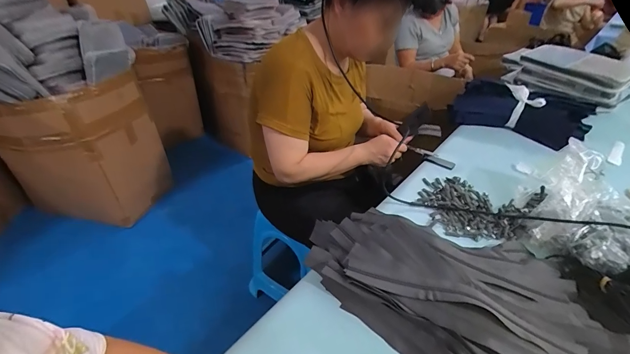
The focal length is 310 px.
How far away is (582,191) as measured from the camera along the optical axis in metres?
0.545

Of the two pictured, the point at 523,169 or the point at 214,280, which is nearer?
the point at 523,169

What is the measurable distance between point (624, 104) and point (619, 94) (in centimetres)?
8.3

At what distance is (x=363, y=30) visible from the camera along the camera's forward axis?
727 millimetres

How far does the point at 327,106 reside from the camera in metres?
0.803

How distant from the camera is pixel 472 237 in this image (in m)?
0.577

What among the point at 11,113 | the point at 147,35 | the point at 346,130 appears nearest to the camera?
the point at 346,130

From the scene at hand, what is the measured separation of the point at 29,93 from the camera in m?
1.129

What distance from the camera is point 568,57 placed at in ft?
3.577

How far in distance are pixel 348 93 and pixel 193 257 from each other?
45.24 inches

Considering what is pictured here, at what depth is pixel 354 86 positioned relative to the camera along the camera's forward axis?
3.000 ft

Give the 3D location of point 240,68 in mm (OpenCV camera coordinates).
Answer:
(-460, -666, 1924)

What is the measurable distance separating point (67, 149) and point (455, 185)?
1.456m

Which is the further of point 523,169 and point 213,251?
point 213,251

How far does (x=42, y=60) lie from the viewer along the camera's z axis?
1.309 meters

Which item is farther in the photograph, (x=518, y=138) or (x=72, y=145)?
(x=72, y=145)

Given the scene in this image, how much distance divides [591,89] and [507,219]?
2.539 feet

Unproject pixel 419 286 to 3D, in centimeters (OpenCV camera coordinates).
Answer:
(14.4, 15.0, 43.2)

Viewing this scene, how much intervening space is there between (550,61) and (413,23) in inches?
28.94

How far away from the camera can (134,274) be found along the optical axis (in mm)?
1541

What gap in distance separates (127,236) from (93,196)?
10.36 inches

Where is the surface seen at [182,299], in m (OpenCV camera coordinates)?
(-0.643, 0.596, 1.520)

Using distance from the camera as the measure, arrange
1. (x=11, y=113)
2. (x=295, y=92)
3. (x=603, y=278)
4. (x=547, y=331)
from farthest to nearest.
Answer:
1. (x=11, y=113)
2. (x=295, y=92)
3. (x=603, y=278)
4. (x=547, y=331)
